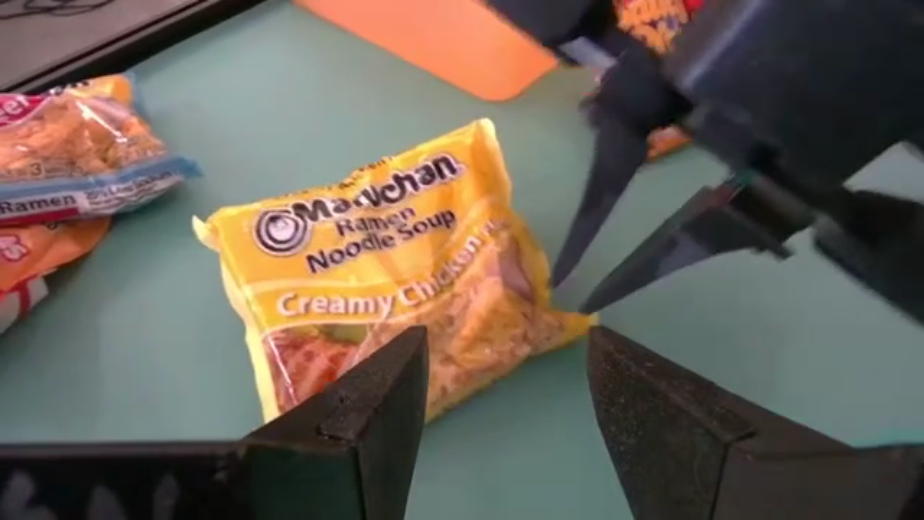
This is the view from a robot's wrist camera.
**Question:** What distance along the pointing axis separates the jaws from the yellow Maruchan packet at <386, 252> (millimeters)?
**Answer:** 85

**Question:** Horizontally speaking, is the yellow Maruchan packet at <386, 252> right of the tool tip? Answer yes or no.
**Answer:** no

